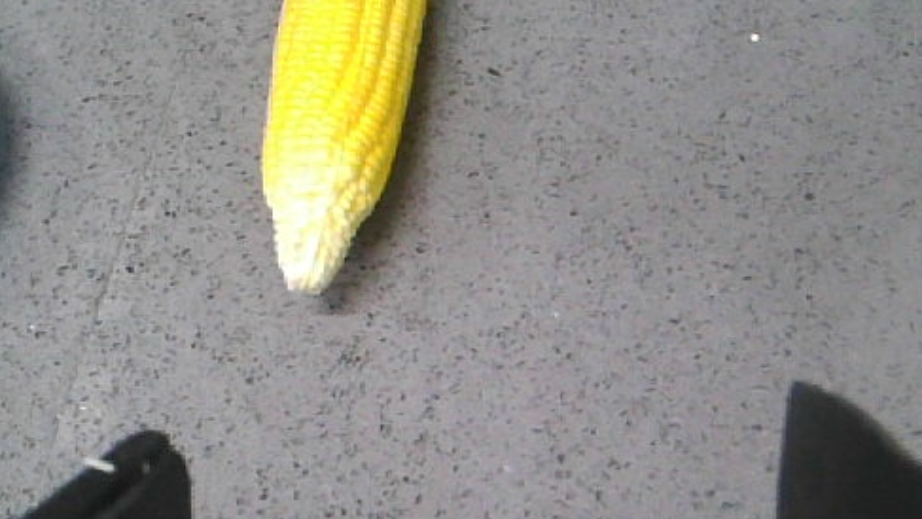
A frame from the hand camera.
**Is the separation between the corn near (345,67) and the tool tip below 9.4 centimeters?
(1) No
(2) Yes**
1

